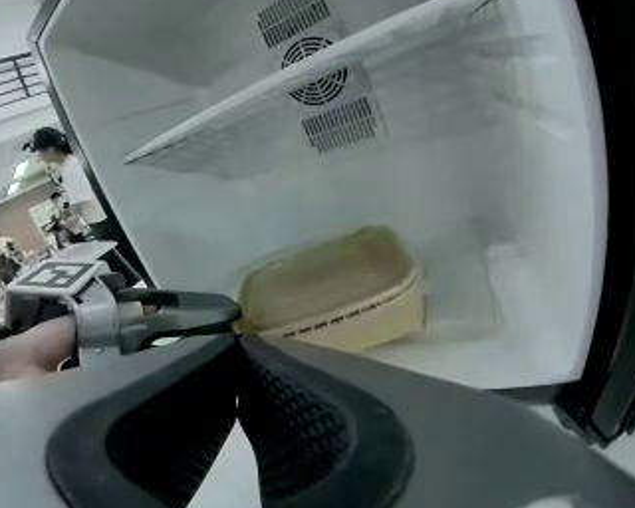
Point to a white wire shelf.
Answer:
[409, 38]

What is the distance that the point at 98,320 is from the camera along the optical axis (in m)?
0.165

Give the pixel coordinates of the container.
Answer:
[338,284]

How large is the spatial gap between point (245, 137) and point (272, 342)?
0.356 meters

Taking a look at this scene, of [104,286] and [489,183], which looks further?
[489,183]

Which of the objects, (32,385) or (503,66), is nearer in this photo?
(32,385)

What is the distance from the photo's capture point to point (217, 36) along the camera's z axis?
1.027 ft

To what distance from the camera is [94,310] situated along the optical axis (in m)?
0.166

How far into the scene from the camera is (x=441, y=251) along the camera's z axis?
39.6 centimetres

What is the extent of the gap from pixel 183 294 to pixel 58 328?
100mm

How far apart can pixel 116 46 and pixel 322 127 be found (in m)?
0.271

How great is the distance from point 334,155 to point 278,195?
0.105 m

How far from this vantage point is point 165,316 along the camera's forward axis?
207mm

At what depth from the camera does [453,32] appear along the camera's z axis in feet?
0.832

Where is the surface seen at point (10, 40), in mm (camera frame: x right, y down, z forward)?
(-4226, -2909, 2106)

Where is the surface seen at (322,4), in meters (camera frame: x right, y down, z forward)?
(0.020, -0.271, 0.267)

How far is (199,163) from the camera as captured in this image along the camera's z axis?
1.187ft

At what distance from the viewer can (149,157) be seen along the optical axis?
0.960 feet
